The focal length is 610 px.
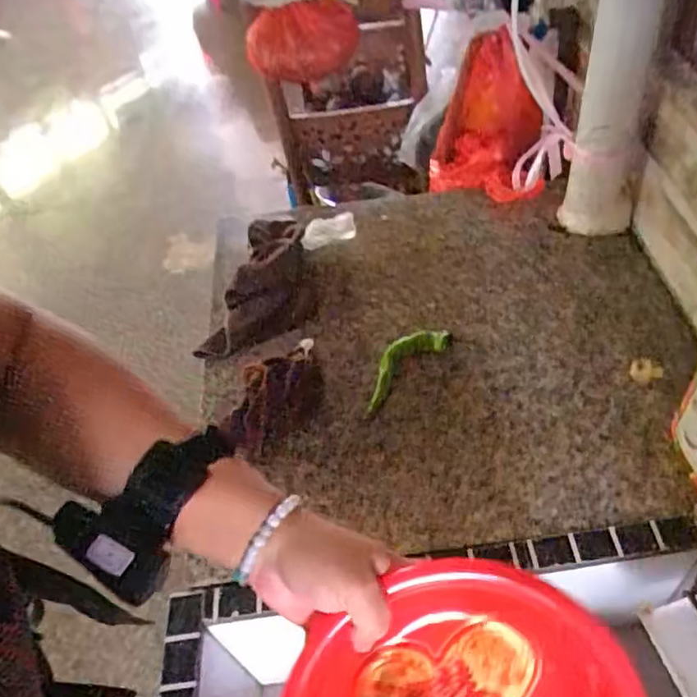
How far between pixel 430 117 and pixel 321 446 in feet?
2.349

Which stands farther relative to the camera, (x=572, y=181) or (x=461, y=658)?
(x=572, y=181)

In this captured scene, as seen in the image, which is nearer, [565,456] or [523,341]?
[565,456]

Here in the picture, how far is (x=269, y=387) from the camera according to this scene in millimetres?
695

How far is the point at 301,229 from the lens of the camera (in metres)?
0.909

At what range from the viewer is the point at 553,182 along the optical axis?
0.933 meters

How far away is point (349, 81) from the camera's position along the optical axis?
4.687 ft

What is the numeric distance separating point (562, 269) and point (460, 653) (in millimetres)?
555

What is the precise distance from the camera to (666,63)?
673 mm

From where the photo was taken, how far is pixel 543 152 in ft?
2.846

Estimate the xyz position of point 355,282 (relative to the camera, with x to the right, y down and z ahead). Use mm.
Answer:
(13, -89, 880)

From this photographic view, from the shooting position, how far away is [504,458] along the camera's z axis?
62.4 cm

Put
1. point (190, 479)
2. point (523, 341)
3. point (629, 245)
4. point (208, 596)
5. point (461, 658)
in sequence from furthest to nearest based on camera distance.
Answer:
1. point (629, 245)
2. point (523, 341)
3. point (208, 596)
4. point (461, 658)
5. point (190, 479)

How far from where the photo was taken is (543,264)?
0.827 meters

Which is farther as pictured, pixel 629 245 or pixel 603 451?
pixel 629 245

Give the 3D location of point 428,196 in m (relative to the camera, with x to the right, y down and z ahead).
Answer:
(0.126, -0.230, 0.978)

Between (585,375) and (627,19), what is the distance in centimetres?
36.4

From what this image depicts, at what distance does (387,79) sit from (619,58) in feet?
3.033

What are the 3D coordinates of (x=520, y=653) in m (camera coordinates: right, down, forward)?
(0.125, 0.223, 0.417)

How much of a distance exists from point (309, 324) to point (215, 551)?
0.476 m

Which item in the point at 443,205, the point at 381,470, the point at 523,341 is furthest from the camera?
the point at 443,205

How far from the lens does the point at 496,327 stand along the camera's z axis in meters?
0.758

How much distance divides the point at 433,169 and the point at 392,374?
44.9 cm
